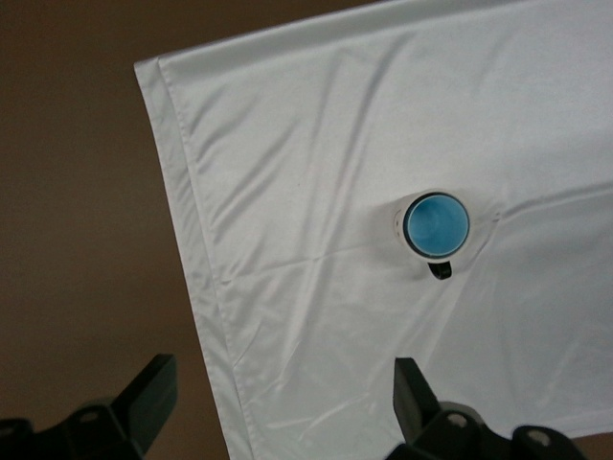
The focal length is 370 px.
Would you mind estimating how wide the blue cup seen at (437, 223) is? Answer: 9.4 cm
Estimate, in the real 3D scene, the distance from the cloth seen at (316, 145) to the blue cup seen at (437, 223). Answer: 20.7 cm
